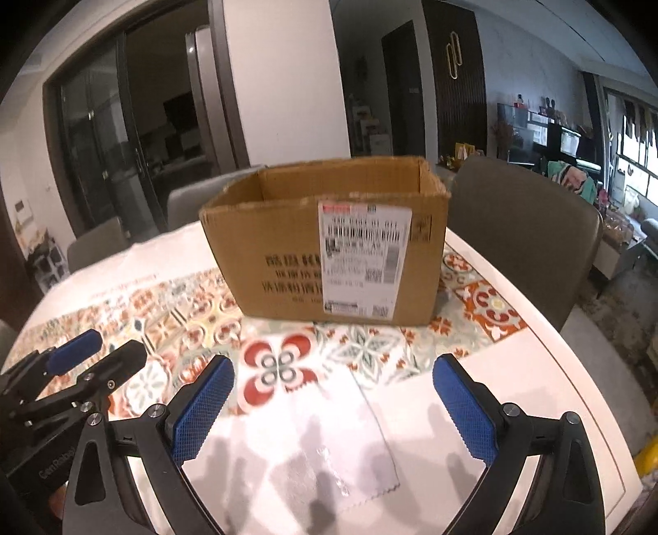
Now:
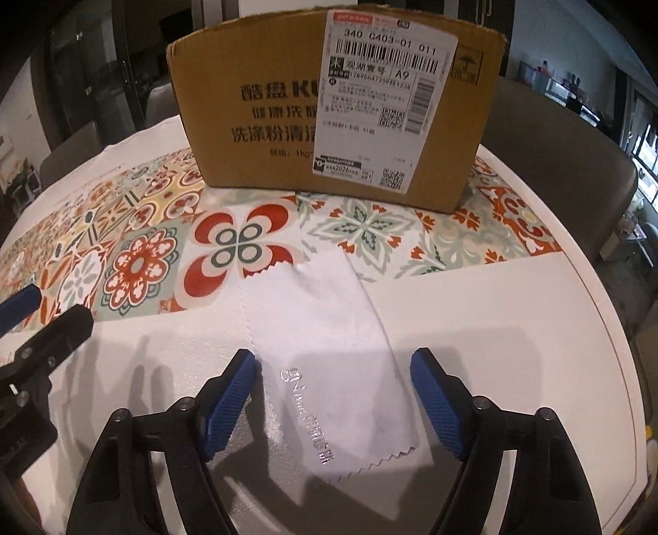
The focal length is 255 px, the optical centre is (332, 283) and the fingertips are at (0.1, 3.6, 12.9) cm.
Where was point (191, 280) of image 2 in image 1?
[249, 394]
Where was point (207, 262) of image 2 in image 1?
[258, 381]
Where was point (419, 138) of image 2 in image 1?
[394, 285]
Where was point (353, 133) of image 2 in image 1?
[348, 287]
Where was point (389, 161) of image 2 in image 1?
[376, 301]
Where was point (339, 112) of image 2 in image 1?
[337, 274]
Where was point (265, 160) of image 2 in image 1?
[289, 304]
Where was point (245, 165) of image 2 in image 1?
[274, 306]
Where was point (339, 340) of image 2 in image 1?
[351, 432]
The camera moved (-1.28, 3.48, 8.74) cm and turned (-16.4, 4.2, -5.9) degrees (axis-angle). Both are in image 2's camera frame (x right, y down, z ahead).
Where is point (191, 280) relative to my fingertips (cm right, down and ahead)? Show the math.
Match in image 1: (249, 394)
Lens distortion: too large to triangulate
Depth by eye ≈ 15.0 cm
Right of the camera ≈ -9.4 cm
Down from the camera ≈ -0.2 cm
Offset = (right, down, depth) - fingertips = (-9.4, -0.2, 15.0) - (0.1, 3.6, 12.9) = (-9.5, -3.8, 2.1) cm
Would closing now pinch that exact spot? no
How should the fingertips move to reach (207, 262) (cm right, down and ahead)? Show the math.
Match in image 1: (258, 381)
Lens distortion: too large to triangulate
Depth by eye ≈ 15.8 cm
Right of the camera ≈ -8.6 cm
Down from the camera ≈ -1.5 cm
Offset = (right, down, depth) - fingertips = (-8.6, -1.5, 15.8) - (0.1, 3.6, 12.9) = (-8.7, -5.1, 2.9) cm
Would closing now pinch that exact spot? no
